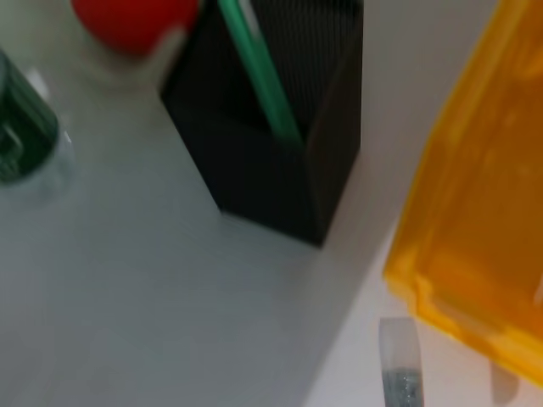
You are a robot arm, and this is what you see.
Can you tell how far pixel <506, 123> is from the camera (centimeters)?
32.5 cm
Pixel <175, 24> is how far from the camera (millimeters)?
348 mm
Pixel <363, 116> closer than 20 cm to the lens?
No
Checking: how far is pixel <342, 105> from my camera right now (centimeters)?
25.0 cm
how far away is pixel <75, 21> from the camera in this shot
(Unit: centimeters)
39.7 cm
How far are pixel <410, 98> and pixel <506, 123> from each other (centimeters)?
6.2 cm
